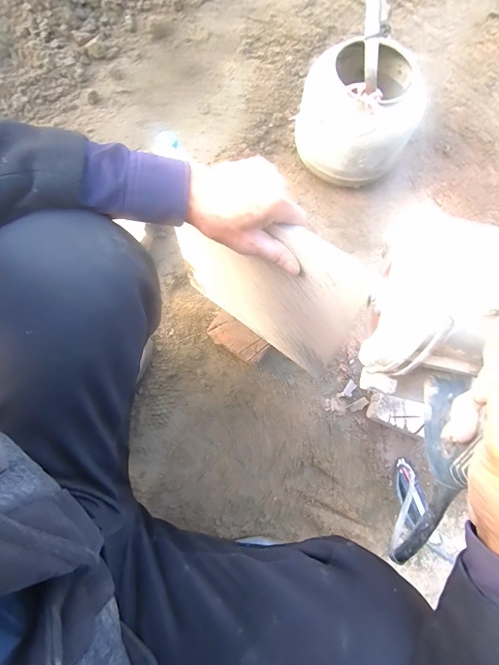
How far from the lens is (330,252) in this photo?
33.6cm

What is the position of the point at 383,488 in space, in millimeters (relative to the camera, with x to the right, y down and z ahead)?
(246, 286, 622)

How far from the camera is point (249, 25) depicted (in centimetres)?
87.5

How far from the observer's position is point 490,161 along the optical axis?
78.8cm

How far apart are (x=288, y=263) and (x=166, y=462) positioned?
18.12 inches

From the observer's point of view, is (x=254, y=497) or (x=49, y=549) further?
(x=254, y=497)

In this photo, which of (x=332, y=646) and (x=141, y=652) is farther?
(x=141, y=652)

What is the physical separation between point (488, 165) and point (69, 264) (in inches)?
36.45

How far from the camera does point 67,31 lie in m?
0.83

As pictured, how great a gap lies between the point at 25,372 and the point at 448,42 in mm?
1184

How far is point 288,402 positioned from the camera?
0.67 metres

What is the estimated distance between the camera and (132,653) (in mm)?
285

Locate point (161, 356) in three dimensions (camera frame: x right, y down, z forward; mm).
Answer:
(-174, 48, 677)

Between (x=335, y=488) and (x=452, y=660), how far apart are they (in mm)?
451

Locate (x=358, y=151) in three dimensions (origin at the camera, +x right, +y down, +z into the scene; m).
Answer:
(0.207, -0.346, 0.648)

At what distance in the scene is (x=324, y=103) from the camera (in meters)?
0.63

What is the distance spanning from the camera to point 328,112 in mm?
630

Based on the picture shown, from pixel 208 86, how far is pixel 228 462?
87.4cm

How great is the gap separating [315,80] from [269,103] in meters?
0.23

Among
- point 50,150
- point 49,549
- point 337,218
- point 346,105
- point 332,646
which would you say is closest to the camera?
point 49,549

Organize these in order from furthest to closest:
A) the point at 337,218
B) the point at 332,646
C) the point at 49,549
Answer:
the point at 337,218
the point at 332,646
the point at 49,549

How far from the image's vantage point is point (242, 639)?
26.2 cm

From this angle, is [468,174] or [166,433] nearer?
[166,433]
